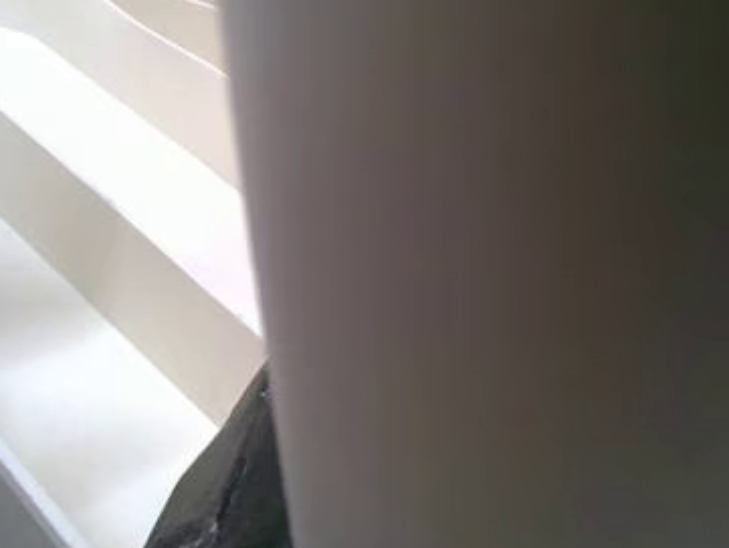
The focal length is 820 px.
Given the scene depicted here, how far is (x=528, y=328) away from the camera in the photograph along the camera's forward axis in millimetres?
52

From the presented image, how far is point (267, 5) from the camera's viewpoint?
0.05 meters

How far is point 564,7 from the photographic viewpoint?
0.04 meters

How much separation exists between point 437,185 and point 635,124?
1.3cm

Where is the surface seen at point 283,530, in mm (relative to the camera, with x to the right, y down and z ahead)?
(-6, 20, 66)

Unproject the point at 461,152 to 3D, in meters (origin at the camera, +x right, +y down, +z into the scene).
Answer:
(0.006, -0.007, 0.050)

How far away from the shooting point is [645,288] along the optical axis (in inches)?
1.92

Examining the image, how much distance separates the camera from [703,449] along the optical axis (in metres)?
0.05

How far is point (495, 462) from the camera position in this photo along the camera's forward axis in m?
0.06

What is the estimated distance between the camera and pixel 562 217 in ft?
0.16

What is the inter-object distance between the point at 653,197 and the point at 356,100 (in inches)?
0.76

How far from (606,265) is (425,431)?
0.02 metres

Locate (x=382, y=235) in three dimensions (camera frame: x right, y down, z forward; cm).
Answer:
(0.1, -0.3, 5.5)

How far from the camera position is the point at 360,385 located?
0.06 meters

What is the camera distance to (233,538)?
0.07 meters

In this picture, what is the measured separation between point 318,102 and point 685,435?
33 mm
